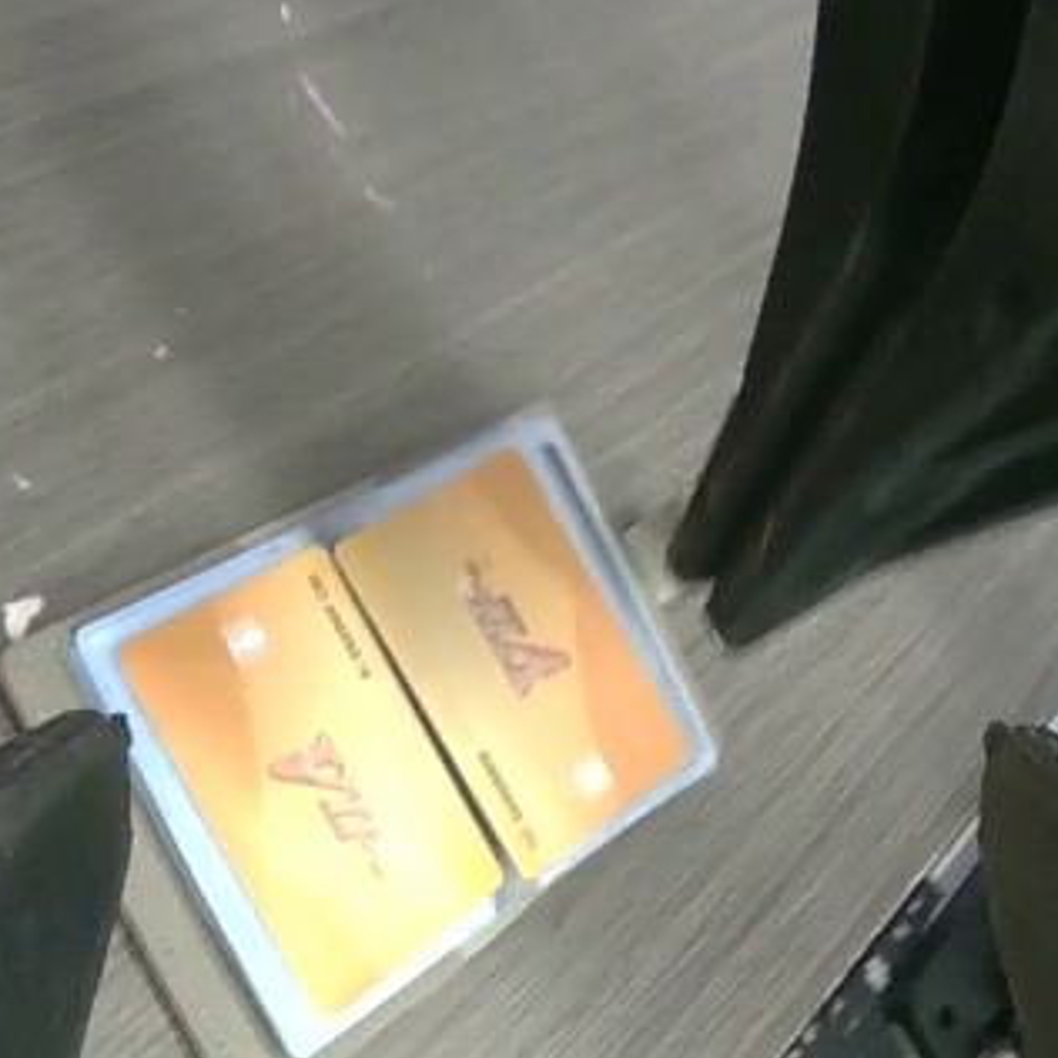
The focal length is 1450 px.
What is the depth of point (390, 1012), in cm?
30.1
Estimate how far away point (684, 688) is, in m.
0.383
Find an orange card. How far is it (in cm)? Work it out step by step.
Pixel: (266, 691)
Opposite edges: (216, 600), (416, 960)
Size in the image = √((416 - 216)² + (960 - 600)²) = 412 px
Real size ≈ 8.6 cm
Distance from the camera = focal length × real size / size in the image = 1450 × 8.6 / 412 = 30.3 cm
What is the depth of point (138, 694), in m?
0.279
